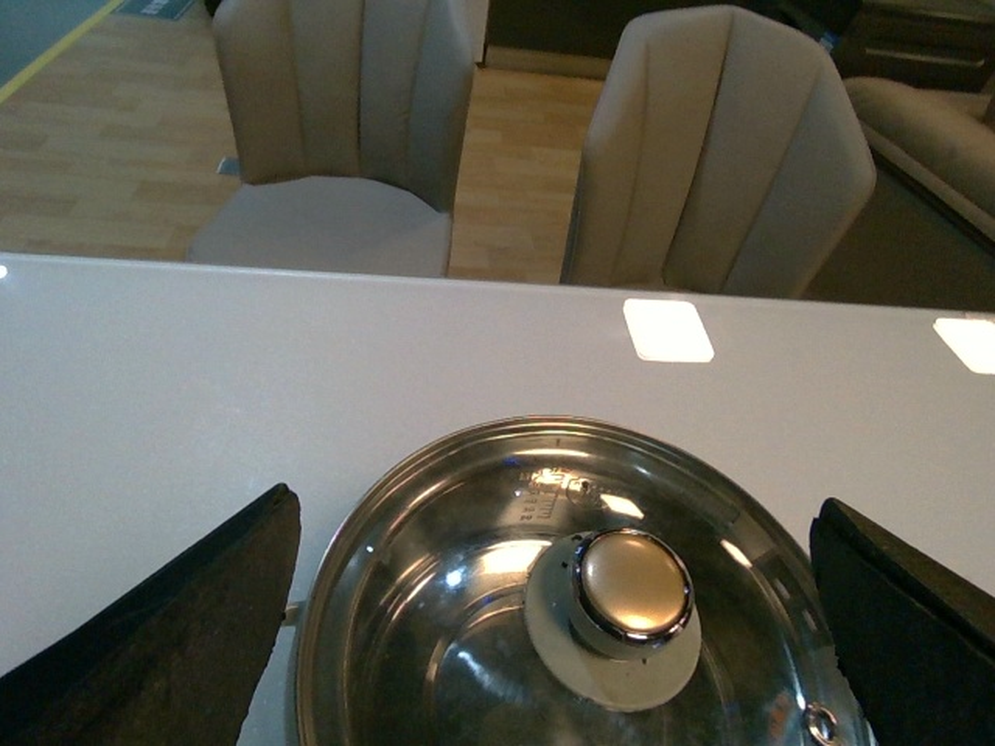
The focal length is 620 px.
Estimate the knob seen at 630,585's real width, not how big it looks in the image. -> Approx. 4.3 cm
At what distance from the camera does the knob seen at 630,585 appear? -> Approx. 21.8 cm
